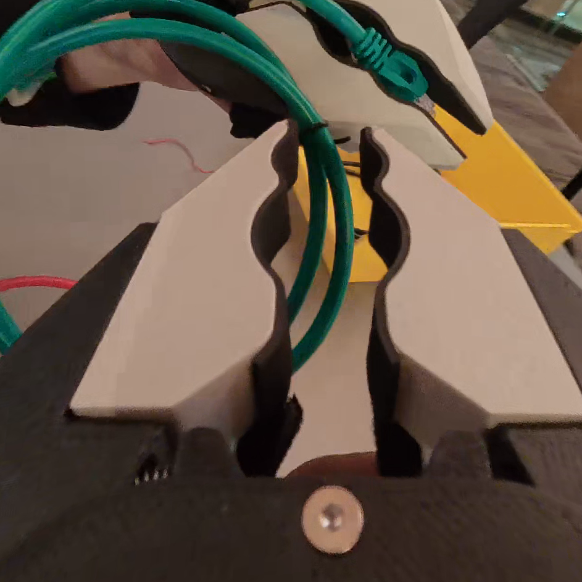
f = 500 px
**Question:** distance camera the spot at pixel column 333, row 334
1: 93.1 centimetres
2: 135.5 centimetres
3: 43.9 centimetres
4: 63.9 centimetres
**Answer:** 3

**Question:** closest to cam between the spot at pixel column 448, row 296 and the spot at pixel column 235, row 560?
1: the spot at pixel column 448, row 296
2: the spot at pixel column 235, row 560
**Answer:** 2

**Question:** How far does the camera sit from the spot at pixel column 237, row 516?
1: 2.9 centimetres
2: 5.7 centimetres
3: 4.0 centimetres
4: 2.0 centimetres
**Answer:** 2

